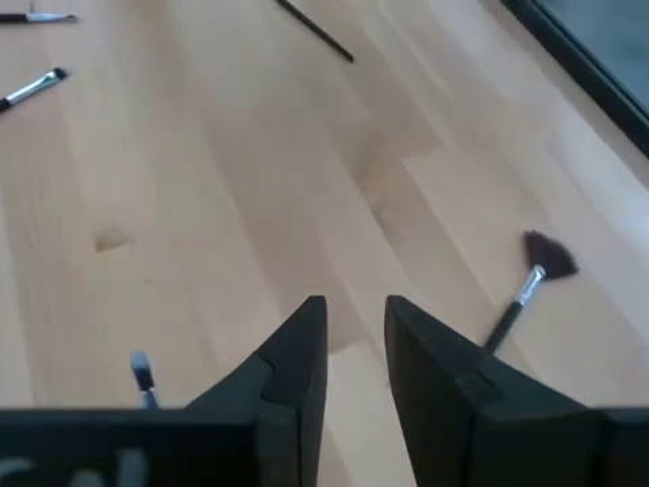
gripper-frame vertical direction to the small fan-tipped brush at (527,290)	Down
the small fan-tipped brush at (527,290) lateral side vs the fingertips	Right
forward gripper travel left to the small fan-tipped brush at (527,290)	18.3 cm
